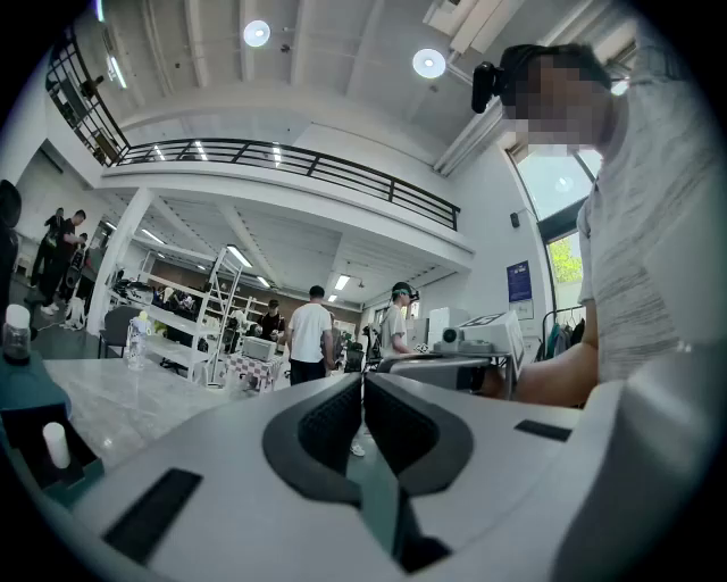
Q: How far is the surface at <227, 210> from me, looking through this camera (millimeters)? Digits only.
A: 2162
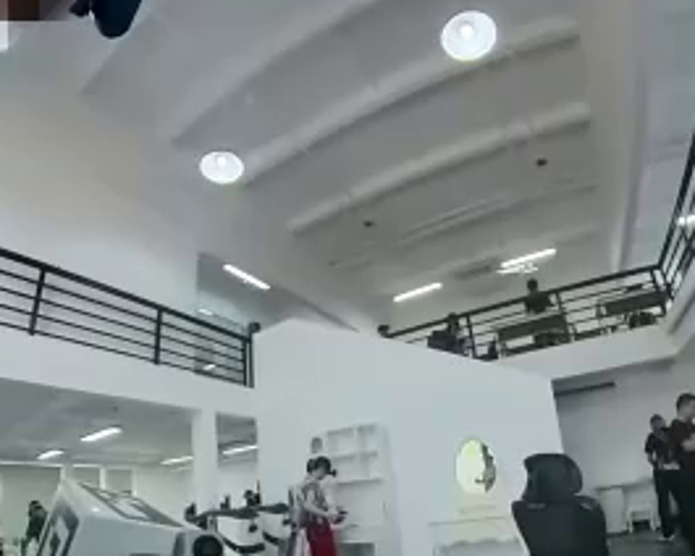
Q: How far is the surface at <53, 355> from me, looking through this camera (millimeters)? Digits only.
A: 3612
